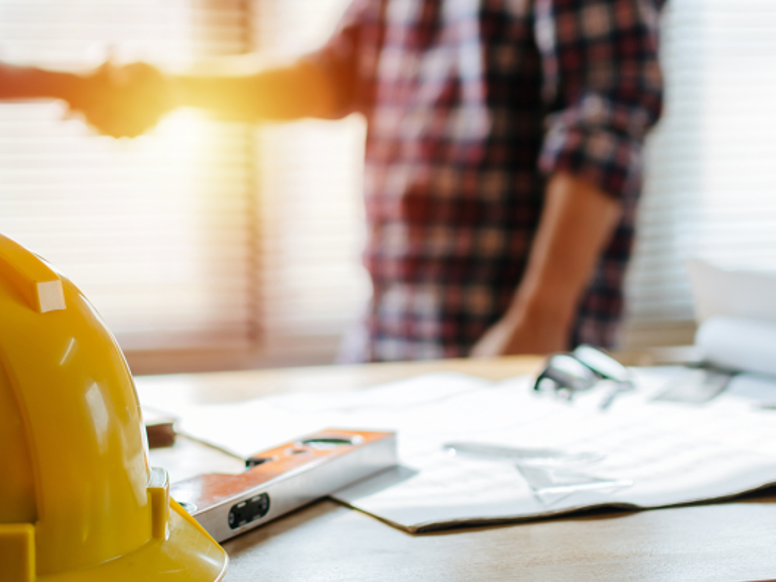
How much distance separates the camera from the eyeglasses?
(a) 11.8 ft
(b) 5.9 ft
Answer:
b
